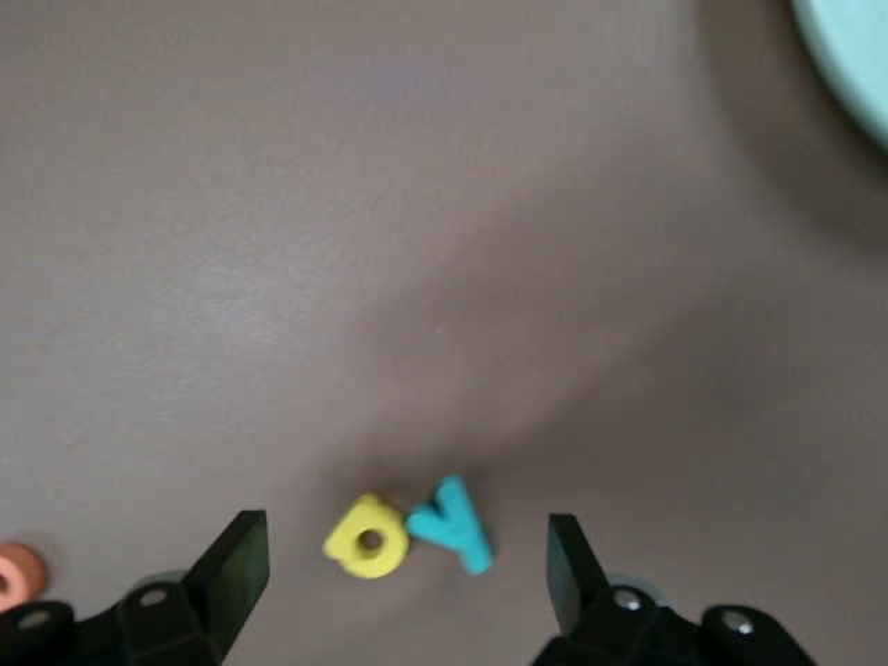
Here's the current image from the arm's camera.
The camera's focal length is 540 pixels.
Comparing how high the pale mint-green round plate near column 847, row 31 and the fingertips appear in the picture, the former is higher.
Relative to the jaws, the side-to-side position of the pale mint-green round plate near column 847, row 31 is 13 centimetres to the right.
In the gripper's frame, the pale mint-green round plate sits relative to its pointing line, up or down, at 15 centimetres up.
